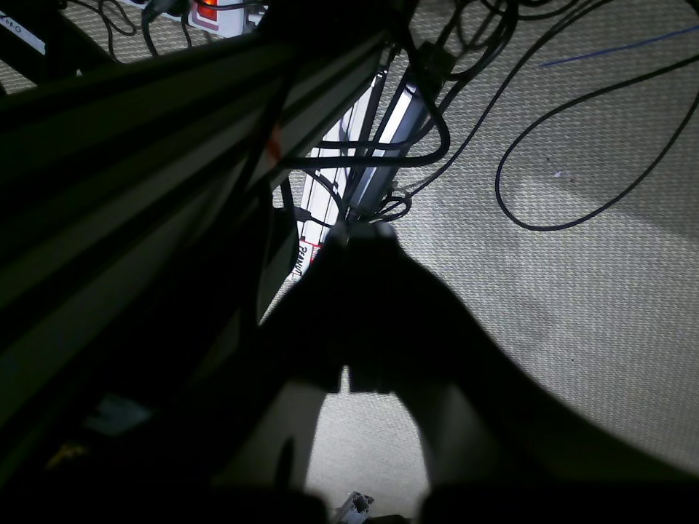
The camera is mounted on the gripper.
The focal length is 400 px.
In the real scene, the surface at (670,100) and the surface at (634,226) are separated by 19.1 cm, point to point.
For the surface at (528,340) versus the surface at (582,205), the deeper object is the surface at (528,340).
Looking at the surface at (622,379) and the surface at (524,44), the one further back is the surface at (622,379).
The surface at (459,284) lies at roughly 76.2 cm from the camera.
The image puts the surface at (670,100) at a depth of 51.2 cm.
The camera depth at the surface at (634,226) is 61.4 cm.
